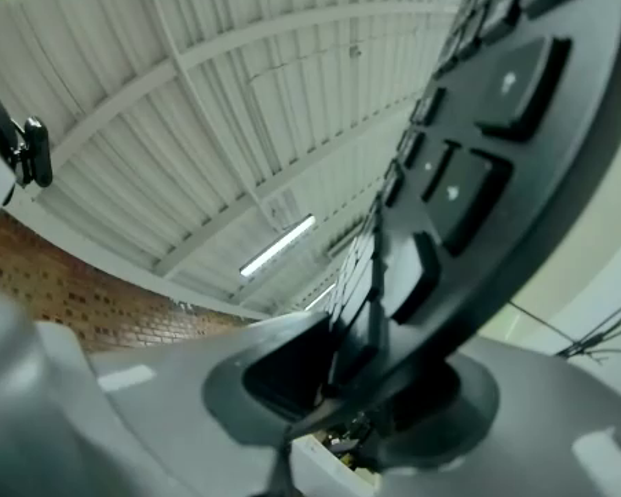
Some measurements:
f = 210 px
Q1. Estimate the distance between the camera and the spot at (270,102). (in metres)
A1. 1.66

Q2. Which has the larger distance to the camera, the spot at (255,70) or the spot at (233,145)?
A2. spot at (233,145)

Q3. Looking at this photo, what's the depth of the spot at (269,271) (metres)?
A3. 3.85

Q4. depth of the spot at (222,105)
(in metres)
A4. 1.45

